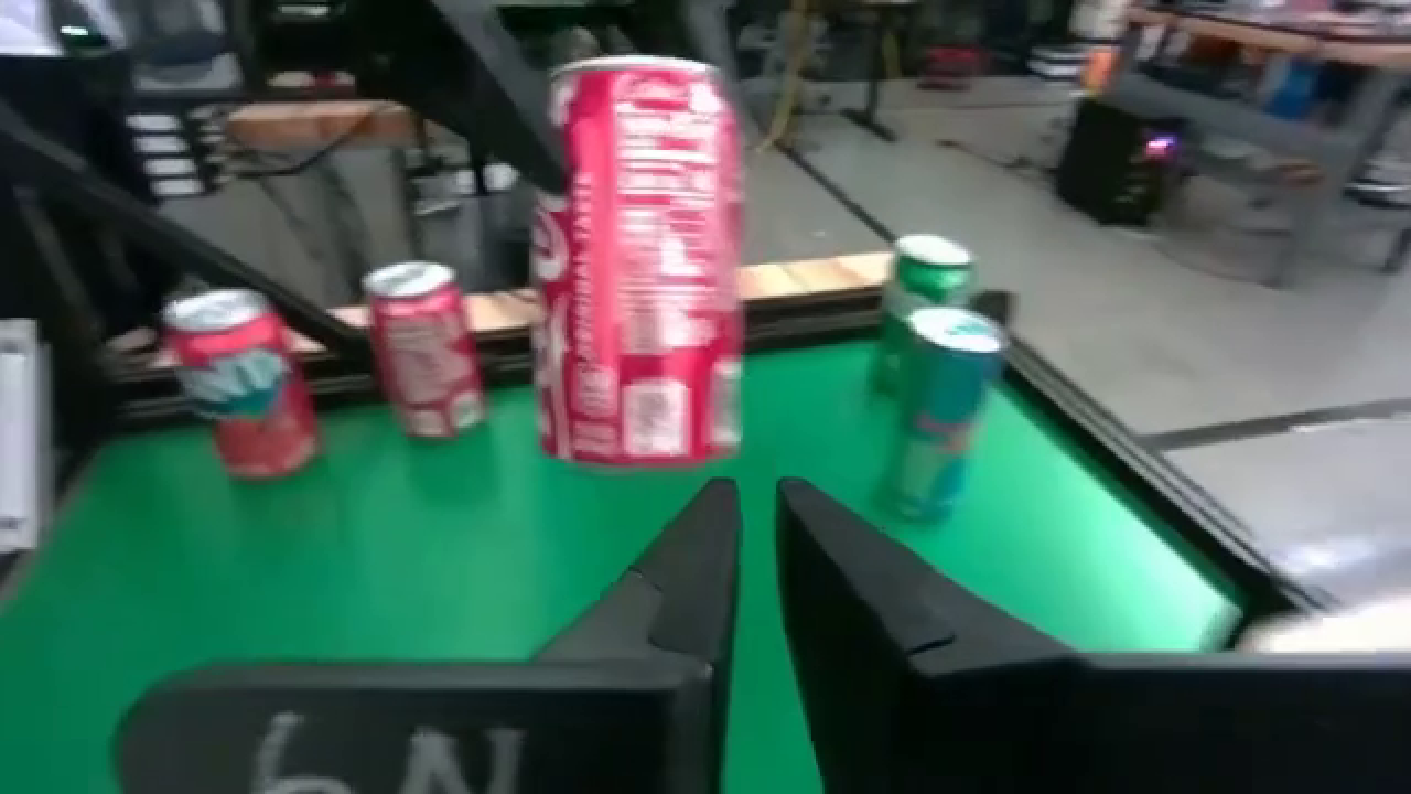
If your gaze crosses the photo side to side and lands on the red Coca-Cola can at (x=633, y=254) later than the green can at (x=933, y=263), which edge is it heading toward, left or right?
left
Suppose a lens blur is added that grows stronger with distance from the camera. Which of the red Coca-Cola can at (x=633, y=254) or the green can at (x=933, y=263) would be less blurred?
the red Coca-Cola can
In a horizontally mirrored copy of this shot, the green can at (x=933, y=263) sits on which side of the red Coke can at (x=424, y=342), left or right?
left
